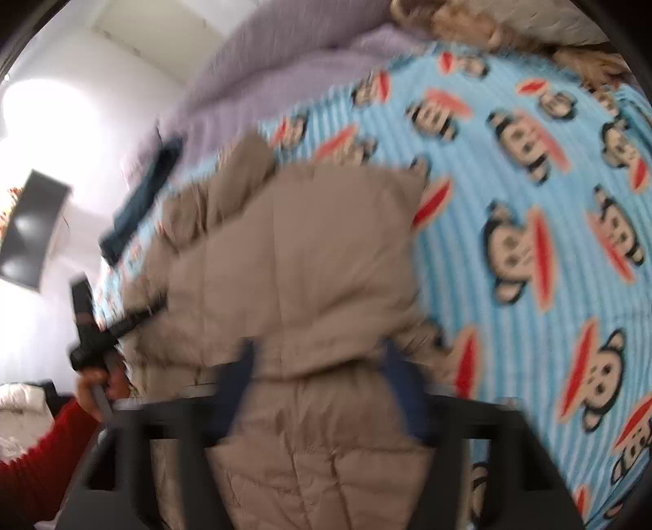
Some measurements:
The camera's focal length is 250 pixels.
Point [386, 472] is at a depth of 13 cm.
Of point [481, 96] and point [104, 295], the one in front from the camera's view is point [481, 96].
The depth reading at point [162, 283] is 32 cm.
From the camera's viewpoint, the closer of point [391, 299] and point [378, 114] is point [391, 299].
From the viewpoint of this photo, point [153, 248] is 37 cm away.
